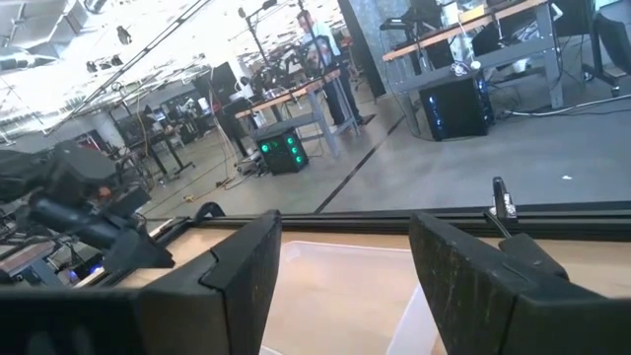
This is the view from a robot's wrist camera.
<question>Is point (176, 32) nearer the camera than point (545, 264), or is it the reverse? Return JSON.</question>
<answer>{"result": "point (545, 264)"}</answer>
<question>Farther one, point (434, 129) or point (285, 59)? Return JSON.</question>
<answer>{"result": "point (285, 59)"}</answer>
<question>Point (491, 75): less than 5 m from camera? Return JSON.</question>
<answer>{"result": true}</answer>
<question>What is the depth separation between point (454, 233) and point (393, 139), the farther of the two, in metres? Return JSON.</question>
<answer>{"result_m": 3.41}</answer>
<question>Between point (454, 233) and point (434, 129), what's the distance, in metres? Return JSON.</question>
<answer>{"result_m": 3.17}</answer>
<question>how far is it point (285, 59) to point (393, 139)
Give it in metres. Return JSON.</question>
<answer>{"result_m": 1.72}</answer>
